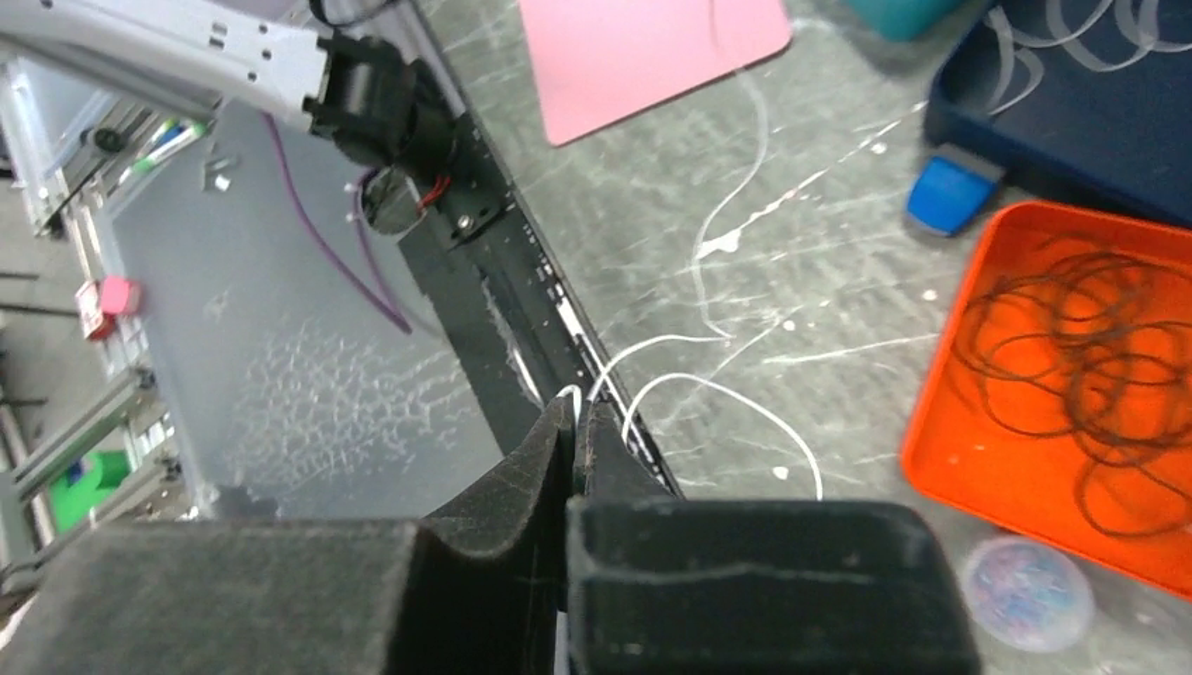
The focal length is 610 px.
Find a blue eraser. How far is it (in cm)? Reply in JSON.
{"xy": [957, 182], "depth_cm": 39.6}
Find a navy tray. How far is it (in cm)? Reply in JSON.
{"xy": [1090, 144], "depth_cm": 38.7}
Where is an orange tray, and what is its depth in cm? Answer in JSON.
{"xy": [995, 471], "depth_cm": 38.7}
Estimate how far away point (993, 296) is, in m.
0.396
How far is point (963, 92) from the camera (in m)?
0.416
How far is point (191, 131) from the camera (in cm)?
74.8
